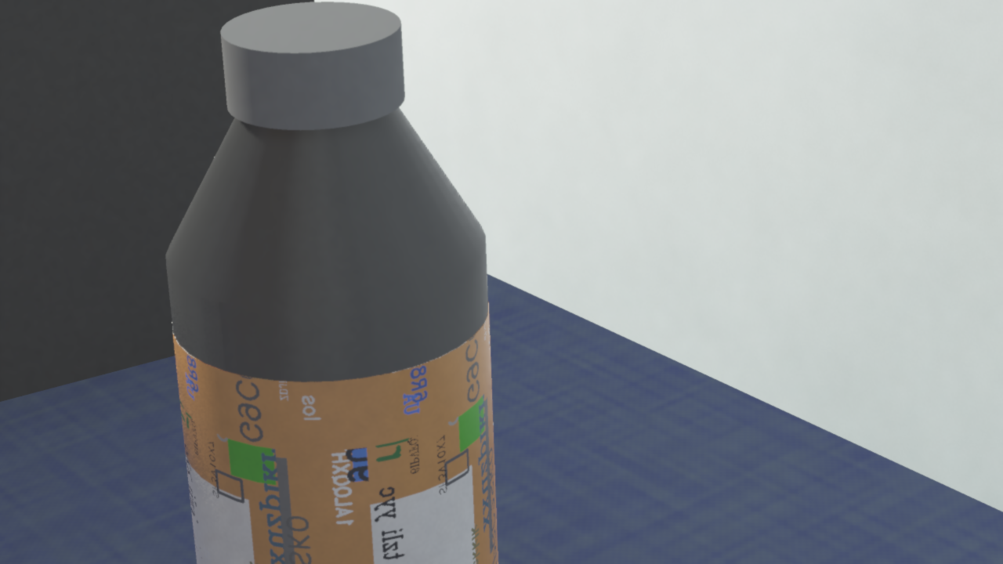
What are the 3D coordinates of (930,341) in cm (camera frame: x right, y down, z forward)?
(15.2, 2.1, 72.1)

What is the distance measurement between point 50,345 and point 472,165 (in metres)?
0.422

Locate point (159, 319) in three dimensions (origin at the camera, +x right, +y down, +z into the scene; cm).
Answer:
(-8.7, 1.0, 51.9)

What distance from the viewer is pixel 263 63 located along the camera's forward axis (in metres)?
0.327

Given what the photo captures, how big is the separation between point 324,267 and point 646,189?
1.639 feet

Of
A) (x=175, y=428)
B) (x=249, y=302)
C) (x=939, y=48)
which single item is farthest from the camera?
(x=939, y=48)

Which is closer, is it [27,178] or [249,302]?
[249,302]

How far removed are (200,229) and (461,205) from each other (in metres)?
0.045

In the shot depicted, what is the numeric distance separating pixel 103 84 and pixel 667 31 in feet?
1.111

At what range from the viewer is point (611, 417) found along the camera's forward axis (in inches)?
19.12

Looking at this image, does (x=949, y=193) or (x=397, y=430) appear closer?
(x=397, y=430)

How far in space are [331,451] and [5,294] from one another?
183 millimetres

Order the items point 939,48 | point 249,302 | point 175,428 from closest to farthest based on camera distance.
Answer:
point 249,302
point 175,428
point 939,48

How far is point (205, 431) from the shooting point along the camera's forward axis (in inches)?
13.71

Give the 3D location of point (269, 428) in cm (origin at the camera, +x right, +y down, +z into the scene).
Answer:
(-3.9, 2.4, 33.9)

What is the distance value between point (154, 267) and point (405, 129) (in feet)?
0.610

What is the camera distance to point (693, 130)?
0.788 meters

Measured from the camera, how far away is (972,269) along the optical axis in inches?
27.41

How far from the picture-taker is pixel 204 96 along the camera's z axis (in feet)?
1.656

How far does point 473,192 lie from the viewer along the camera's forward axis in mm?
916

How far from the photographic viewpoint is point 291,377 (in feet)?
1.096

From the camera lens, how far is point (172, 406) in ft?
1.635

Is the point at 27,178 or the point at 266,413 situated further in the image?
the point at 27,178
